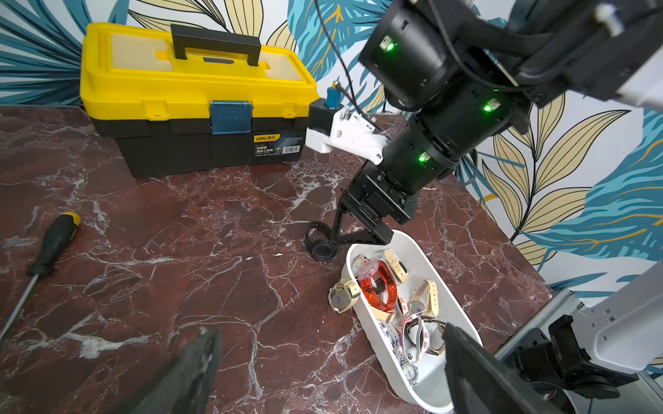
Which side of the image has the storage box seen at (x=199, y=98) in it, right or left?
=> Left
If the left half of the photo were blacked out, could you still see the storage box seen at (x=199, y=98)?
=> No
